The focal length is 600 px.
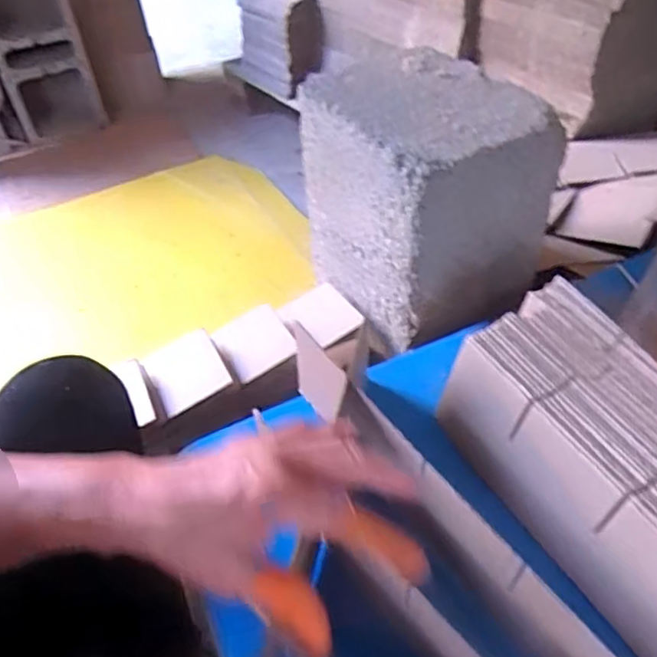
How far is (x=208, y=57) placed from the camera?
1.971 meters

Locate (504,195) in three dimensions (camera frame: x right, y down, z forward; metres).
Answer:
(0.169, -0.126, 0.586)

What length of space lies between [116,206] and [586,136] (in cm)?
98.7

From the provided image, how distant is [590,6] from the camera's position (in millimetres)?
878

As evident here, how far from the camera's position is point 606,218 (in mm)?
818

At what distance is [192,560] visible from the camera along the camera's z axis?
0.947ft

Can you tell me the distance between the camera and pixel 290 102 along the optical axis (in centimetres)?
148.7

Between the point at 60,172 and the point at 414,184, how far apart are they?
1358 mm

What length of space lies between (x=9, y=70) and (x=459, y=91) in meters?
1.346

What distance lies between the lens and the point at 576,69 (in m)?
0.914

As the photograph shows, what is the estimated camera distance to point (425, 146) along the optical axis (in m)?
0.569

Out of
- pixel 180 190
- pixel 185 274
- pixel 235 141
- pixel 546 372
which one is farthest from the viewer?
pixel 235 141

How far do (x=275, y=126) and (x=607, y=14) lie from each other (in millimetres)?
834

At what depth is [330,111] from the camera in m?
0.648

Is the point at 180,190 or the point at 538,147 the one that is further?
the point at 180,190

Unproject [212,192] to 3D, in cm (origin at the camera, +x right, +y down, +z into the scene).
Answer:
(-26.4, -30.9, 139.2)

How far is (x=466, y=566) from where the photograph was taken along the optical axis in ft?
1.364

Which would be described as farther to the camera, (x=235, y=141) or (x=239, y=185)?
(x=235, y=141)

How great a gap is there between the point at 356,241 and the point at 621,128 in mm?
639

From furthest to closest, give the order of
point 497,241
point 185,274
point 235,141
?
point 235,141, point 185,274, point 497,241

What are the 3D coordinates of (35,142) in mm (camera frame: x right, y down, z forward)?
(-766, -483, 1602)

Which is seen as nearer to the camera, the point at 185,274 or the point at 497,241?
the point at 497,241

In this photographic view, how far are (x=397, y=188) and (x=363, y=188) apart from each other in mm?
74
